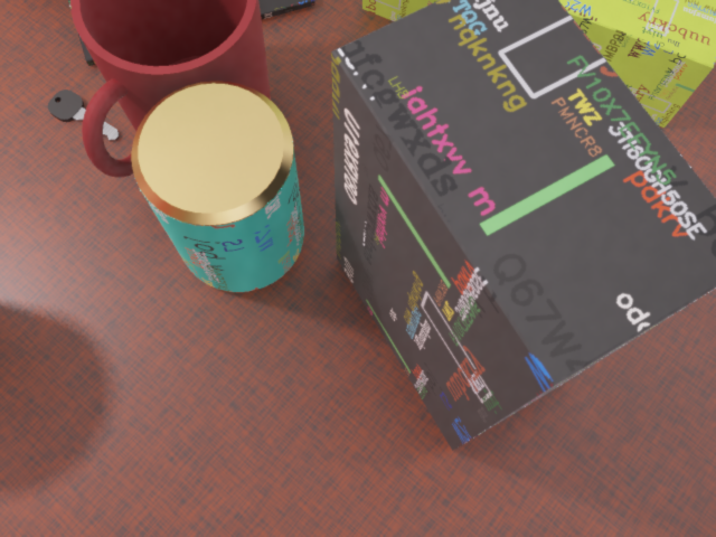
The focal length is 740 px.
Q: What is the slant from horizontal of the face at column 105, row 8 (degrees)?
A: 89
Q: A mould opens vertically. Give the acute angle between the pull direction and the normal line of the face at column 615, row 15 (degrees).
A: 0
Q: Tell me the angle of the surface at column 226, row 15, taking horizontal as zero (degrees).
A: 88
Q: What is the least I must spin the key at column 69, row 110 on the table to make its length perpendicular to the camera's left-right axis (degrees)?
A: 60
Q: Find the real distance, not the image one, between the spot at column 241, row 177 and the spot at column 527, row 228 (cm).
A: 15.2
